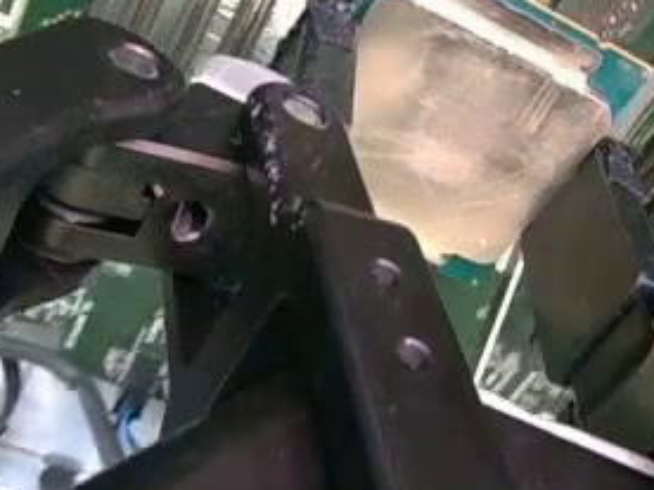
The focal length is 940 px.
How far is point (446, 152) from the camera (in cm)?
14.9
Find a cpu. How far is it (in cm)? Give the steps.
Location: (477, 117)
Opposite edges: (354, 51), (565, 177)
Apparent size = sqrt((565 - 354)^2 + (177 - 51)^2) = 246 px
Actual size: about 4.0 cm
Distance from the camera = focal length * actual size / apparent size = 940 * 4.0 / 246 = 15.3 cm
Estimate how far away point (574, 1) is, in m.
0.190
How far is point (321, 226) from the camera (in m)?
0.089
